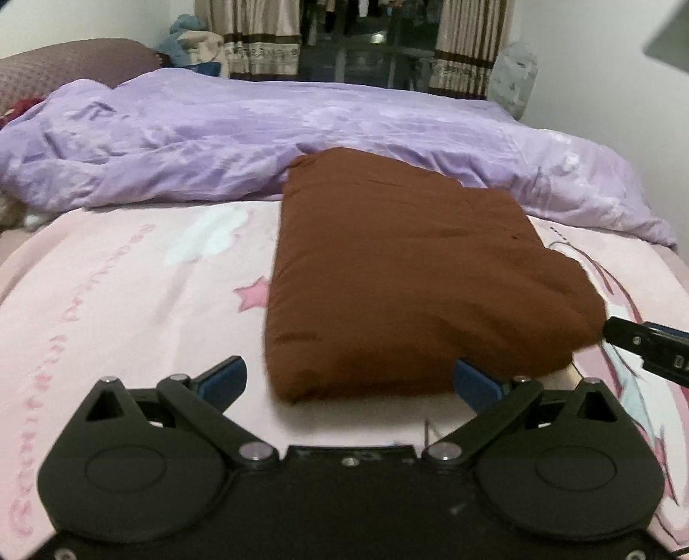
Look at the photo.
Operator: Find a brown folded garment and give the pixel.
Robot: (401,276)
